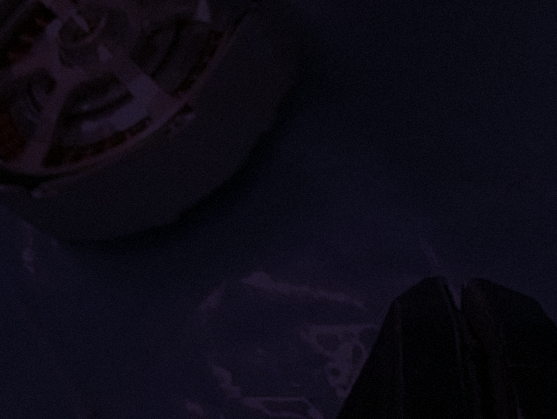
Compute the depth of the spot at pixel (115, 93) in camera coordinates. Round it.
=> 0.18 m
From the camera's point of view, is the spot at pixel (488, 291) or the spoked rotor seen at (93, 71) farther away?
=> the spoked rotor seen at (93, 71)
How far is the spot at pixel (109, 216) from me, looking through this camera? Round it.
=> 0.18 m
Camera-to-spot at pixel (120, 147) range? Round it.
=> 0.17 m
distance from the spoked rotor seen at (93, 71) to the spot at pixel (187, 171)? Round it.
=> 0.04 m
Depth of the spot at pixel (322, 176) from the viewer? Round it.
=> 0.18 m
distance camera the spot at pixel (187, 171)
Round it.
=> 0.17 m
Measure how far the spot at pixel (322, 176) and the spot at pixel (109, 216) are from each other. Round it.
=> 0.05 m
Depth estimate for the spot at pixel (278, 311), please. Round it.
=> 0.17 m
